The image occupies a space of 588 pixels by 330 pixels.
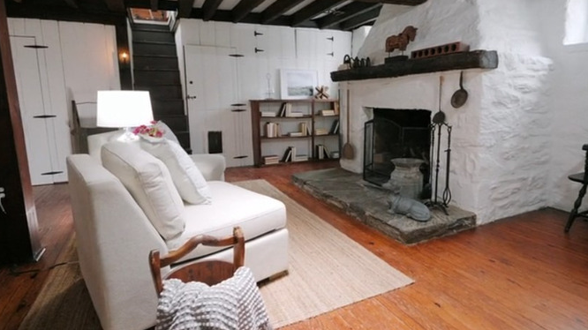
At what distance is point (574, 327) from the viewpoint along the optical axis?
5.10 feet

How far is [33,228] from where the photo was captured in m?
2.50

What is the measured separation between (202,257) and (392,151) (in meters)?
2.89

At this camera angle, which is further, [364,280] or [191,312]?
[364,280]

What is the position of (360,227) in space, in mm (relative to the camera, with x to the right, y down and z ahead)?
(593, 547, 2916)

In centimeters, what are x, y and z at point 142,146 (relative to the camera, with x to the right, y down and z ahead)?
(-91, -11, 206)

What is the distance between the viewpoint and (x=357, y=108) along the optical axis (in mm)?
4295

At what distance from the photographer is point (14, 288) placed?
2.12 meters

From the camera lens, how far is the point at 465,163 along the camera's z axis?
2863 millimetres

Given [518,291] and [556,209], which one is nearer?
[518,291]

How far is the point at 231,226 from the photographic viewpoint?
1.84 m

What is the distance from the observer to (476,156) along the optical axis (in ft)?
9.05

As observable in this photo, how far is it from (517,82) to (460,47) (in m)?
0.65

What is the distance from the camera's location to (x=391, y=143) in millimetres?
4059

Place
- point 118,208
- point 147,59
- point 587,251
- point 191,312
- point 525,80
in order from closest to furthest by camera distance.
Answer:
point 191,312 < point 118,208 < point 587,251 < point 525,80 < point 147,59

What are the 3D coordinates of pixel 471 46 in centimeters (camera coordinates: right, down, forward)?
(150, -101, 271)

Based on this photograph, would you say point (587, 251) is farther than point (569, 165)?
No

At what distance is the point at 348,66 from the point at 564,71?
2297 millimetres

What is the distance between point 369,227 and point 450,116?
1.25 meters

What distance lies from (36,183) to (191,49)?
2765 mm

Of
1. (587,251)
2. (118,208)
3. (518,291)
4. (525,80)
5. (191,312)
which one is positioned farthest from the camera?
(525,80)

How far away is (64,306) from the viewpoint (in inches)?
75.6

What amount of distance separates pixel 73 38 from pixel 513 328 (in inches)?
219
